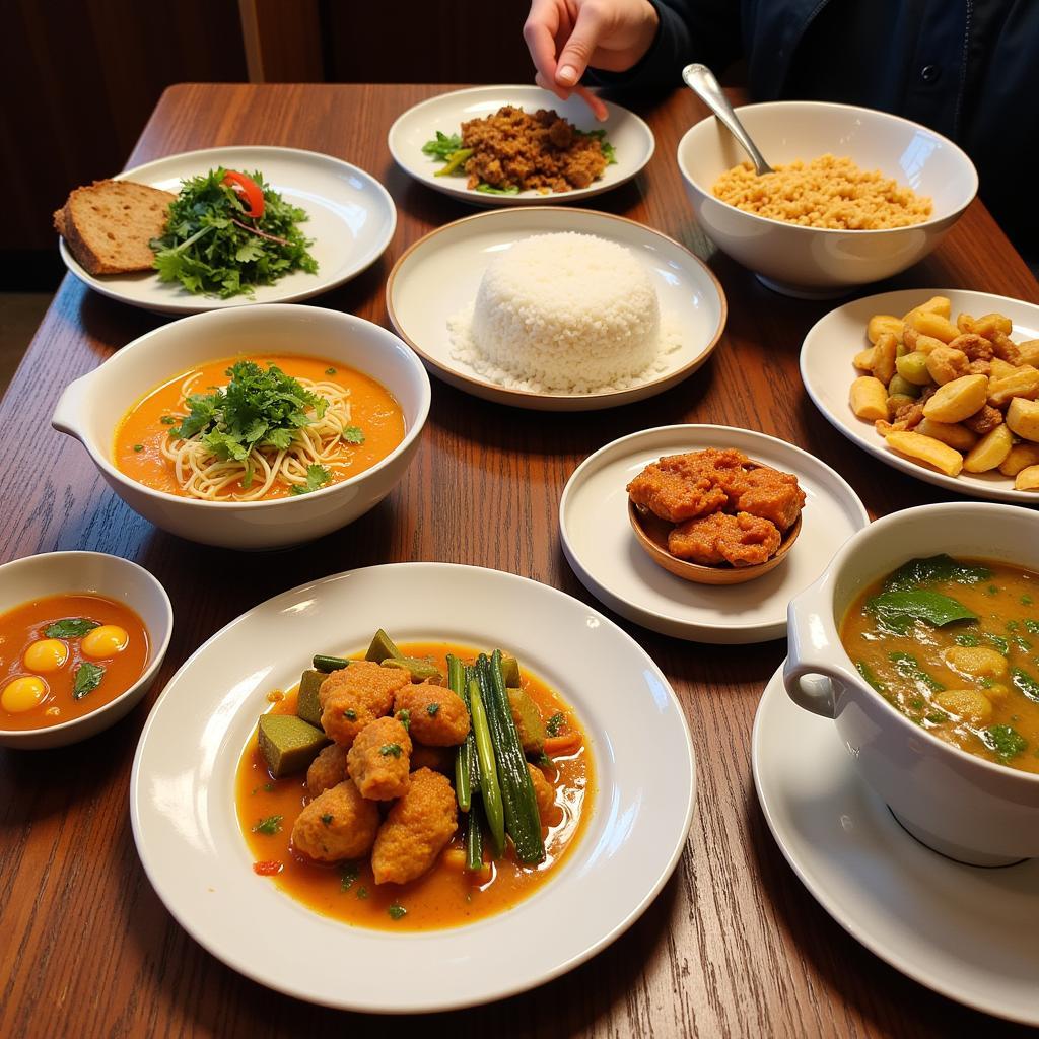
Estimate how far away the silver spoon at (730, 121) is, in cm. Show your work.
Opposite edges: (686, 65), (770, 170)
Physical span across the line of sight ≈ 10.7 cm
Span in the image = √((770 - 686)² + (170 - 65)²) = 134 px
Focal length ≈ 1020 px
Depth = focal length × physical span / span in the image = 1020 × 10.7 / 134 = 81.4 cm
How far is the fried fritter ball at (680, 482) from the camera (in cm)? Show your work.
Opposite edges: (627, 493), (748, 462)
Physical span across the line of sight ≈ 6.4 cm
Span in the image = √((748 - 627)² + (493 - 462)²) = 125 px
Depth = focal length × physical span / span in the image = 1020 × 6.4 / 125 = 52.2 cm
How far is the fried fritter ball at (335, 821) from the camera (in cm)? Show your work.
Opposite edges: (295, 821), (380, 821)
Physical span across the line of sight ≈ 3.3 cm
Span in the image = 380 - 295 = 85 px
Depth = focal length × physical span / span in the image = 1020 × 3.3 / 85 = 39.6 cm
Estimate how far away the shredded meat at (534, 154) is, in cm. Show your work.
Opposite edges: (461, 148), (603, 151)
Physical span across the line of sight ≈ 11.6 cm
Span in the image = √((603 - 461)² + (151 - 148)²) = 142 px
Depth = focal length × physical span / span in the image = 1020 × 11.6 / 142 = 83.3 cm
